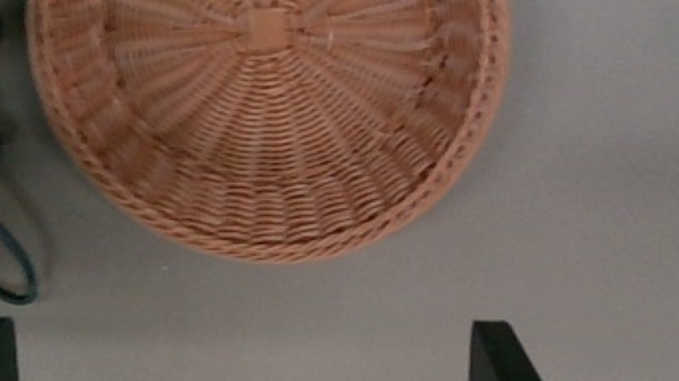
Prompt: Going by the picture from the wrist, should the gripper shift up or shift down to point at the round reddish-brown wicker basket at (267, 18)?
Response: Up.

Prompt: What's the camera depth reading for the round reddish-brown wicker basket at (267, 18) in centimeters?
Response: Roughly 50.3 cm.

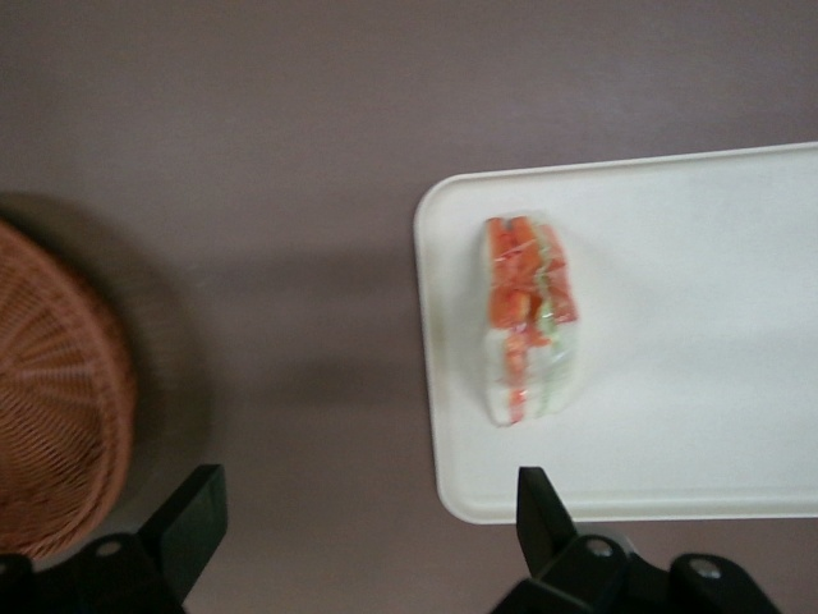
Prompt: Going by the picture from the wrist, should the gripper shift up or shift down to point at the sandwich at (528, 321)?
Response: Up.

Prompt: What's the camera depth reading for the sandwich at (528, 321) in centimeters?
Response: Roughly 33.3 cm.

